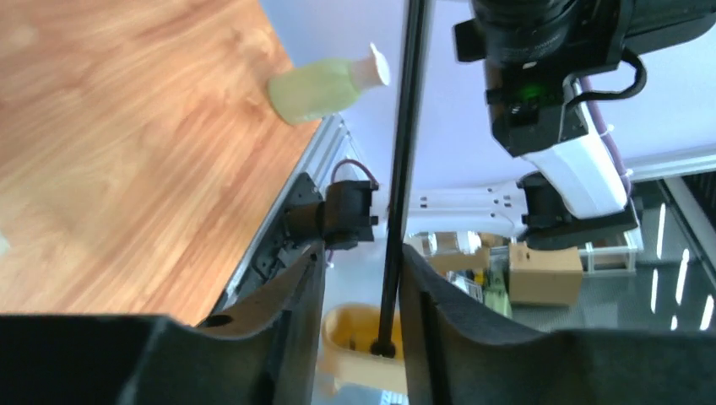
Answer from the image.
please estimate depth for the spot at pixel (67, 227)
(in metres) 0.300 metres
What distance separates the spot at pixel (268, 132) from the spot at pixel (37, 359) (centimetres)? 55.4 centimetres
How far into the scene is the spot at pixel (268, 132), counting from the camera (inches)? 21.9 inches
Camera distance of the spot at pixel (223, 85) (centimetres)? 48.7 centimetres
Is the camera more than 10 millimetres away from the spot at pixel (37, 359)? yep
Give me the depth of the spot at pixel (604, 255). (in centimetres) 408.6 centimetres
